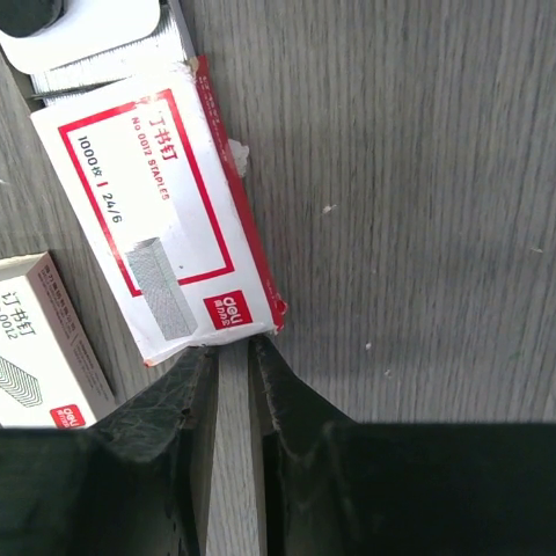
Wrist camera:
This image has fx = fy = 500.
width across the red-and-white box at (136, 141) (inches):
1.5
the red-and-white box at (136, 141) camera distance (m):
0.106
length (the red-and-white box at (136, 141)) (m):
0.064
